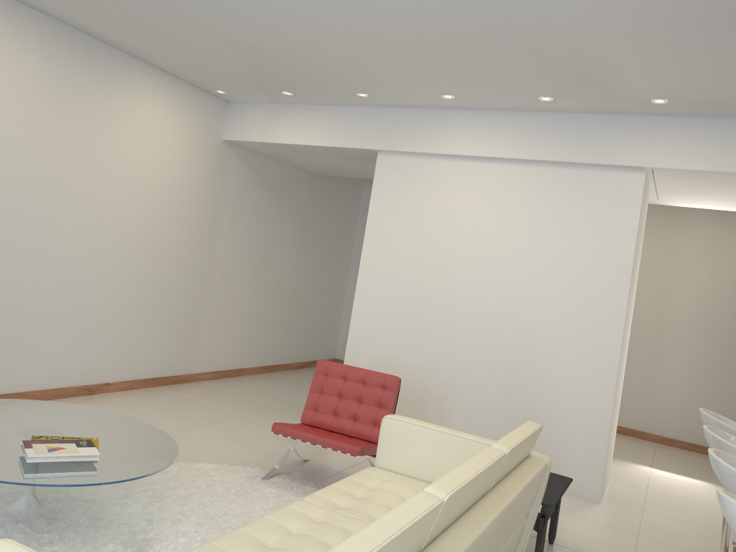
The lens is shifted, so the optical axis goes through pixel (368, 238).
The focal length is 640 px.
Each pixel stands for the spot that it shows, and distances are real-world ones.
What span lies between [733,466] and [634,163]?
113 inches

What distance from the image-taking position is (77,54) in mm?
5425

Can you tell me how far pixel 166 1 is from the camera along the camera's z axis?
445cm

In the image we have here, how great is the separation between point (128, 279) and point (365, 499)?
3934 millimetres

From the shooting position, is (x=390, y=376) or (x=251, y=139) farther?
(x=251, y=139)

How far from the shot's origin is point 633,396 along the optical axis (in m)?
8.24

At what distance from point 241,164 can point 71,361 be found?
2.91 m

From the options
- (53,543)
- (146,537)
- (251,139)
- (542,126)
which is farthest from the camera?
(251,139)

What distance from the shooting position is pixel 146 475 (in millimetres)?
3114

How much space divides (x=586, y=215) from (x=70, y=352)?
4708mm

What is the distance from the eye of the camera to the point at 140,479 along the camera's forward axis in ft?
13.4

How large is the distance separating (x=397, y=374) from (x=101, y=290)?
2884 millimetres

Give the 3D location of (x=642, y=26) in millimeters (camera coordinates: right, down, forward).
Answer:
(1570, -1215, 3642)

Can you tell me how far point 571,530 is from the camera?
14.6ft

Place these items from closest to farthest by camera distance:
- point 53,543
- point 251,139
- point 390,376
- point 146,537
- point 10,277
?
point 53,543, point 146,537, point 390,376, point 10,277, point 251,139

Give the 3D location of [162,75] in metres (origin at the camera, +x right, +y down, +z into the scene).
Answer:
(-2.03, -1.61, 6.29)

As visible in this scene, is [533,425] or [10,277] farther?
[10,277]

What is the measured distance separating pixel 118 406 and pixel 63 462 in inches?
109

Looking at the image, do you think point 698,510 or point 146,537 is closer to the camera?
point 146,537

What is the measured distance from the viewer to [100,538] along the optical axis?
3.21 metres

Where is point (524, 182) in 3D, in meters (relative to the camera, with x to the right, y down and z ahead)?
(1.40, -0.50, 5.70)

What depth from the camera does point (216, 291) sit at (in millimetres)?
7409

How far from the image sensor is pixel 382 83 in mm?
5535
